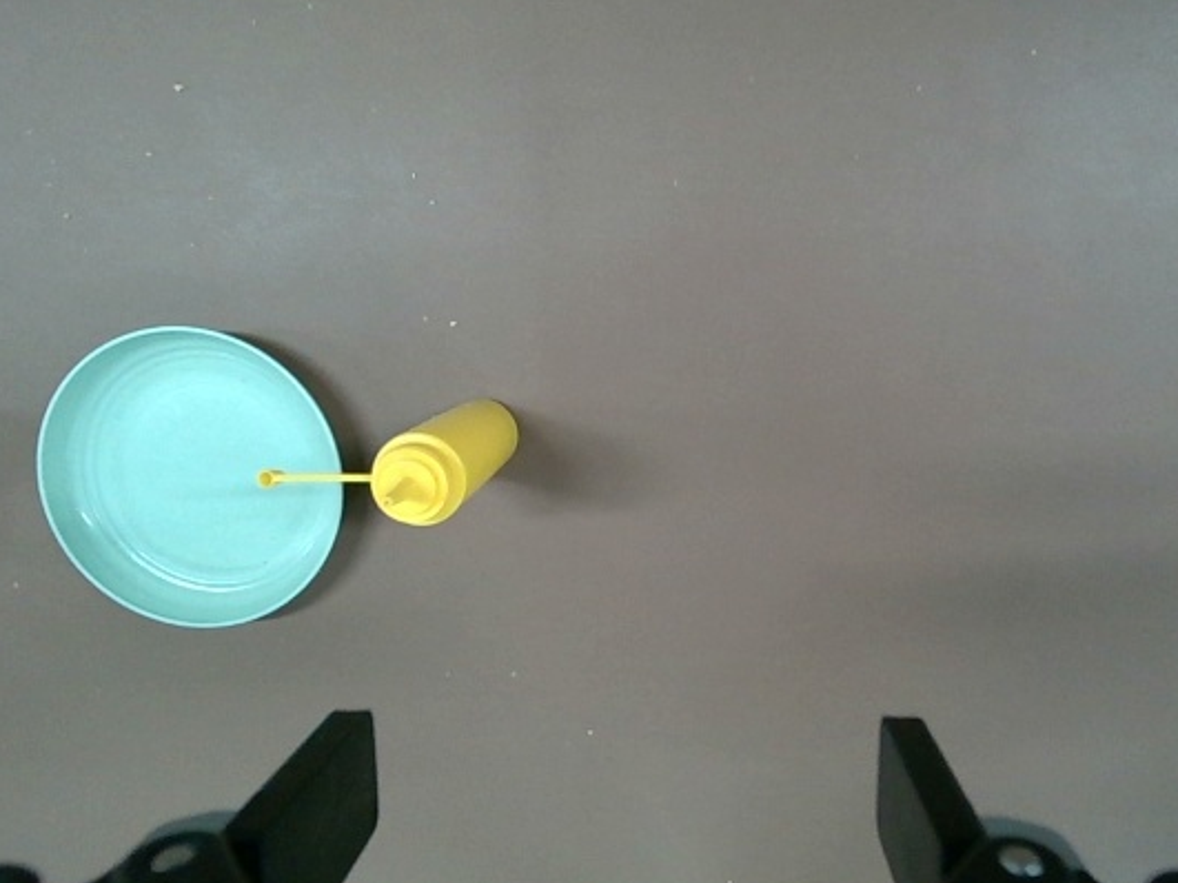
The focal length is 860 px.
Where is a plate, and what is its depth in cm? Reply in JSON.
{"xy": [163, 429], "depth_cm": 56.3}
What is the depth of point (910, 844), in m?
0.13
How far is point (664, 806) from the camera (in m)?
0.60
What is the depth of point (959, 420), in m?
0.56
